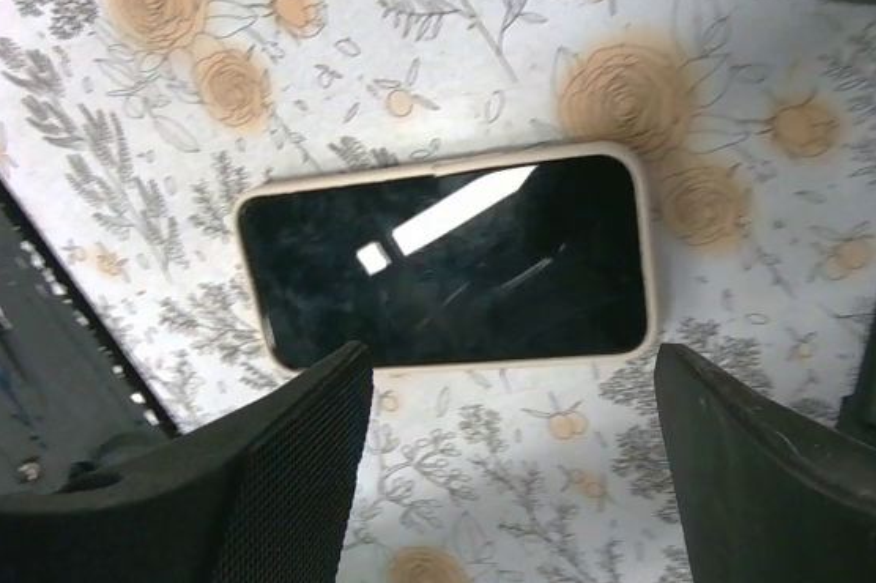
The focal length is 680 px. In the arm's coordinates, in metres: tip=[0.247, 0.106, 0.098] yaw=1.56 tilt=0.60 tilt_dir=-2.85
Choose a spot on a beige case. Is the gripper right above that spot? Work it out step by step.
Beige case: pixel (597, 148)
Going straight down, the gripper lands at: (568, 253)
Gap right in the picture ~ 0.009 m
Gap up in the picture ~ 0.035 m
Picture right, in the arm's axes = (cos(yaw), sin(yaw)) = (cos(1.56), sin(1.56)) = (0.011, 1.000)
Picture up, in the arm's axes = (-sin(yaw), cos(yaw)) = (-1.000, 0.011)
Move = gap right * picture right + gap up * picture up = 0.009 * (0.011, 1.000) + 0.035 * (-1.000, 0.011) = (-0.035, 0.009) m
New position = tip + move = (0.247, 0.106) + (-0.035, 0.009) = (0.212, 0.115) m
Length of the move = sqrt((-0.035)**2 + 0.009**2) = 0.036 m
Lined up (within 0.02 m)? 0.036 >= 0.02, so no
